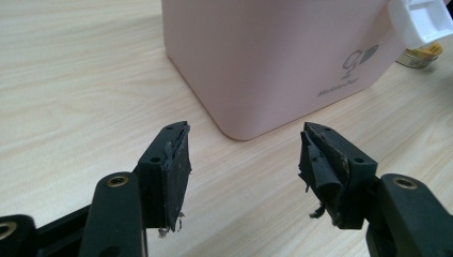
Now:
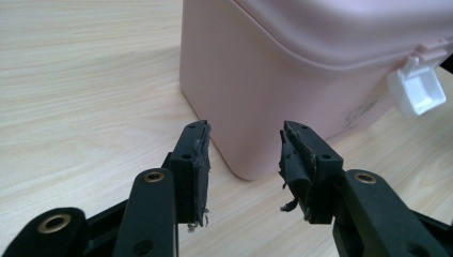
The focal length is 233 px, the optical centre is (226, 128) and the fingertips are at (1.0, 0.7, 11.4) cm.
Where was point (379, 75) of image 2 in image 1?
[379, 3]
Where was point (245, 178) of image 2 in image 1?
[237, 138]
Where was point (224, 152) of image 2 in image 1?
[214, 114]
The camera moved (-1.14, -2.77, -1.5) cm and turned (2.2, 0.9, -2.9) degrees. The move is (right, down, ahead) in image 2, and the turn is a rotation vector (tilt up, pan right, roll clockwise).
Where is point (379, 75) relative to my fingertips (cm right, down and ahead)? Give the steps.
In image 1: (379, 3)
Lens distortion: small
Without the rotation = (379, 3) rotated by (-2.2, -0.9, 2.9) degrees = (377, 23)
Disparity in y = 23 − 75 = -52 px
Pixels from centre = 23 − 128 = -105 px
Depth = (focal length × move down − pixels from centre × move ahead) ÷ disparity = (233 × (-2.77) − (-105) × (-1.5)) ÷ (-52) = (-645.41 − 157.5) ÷ (-52) = -802.91 ÷ (-52) = 15.4 cm
Right of the camera ≈ 10.3 cm
Down from the camera ≈ -3.6 cm
Offset = (right, down, depth) − fingertips = (10.3, -3.6, 15.4) − (1.0, 0.7, 11.4) = (9.3, -4.3, 4.0) cm
Between the fingers? no
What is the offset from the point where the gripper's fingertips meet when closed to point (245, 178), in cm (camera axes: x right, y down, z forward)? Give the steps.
In image 1: (237, 138)
Lens distortion: small
Without the rotation = (237, 138) rotated by (-2.2, -0.9, 2.9) degrees = (233, 147)
Disparity in y = 147 − 178 = -31 px
Pixels from centre = 147 − 128 = 19 px
Depth = (focal length × move down − pixels from centre × move ahead) ÷ disparity = (233 × (-2.77) − 19 × (-1.5)) ÷ (-31) = (-645.41 − (-28.5)) ÷ (-31) = -616.91 ÷ (-31) = 19.9 cm
Right of the camera = (x − centre x) × depth ÷ focal length = (245 − 226) × 19.9 ÷ 233 = 1.6 cm
Down from the camera = (y − centre y) × depth ÷ focal length = (178 − 128) × 19.9 ÷ 233 = 4.3 cm
Offset = (right, down, depth) − fingertips = (1.6, 4.3, 19.9) − (1.0, 0.7, 11.4) = (0.6, 3.6, 8.5) cm
Between the fingers? no
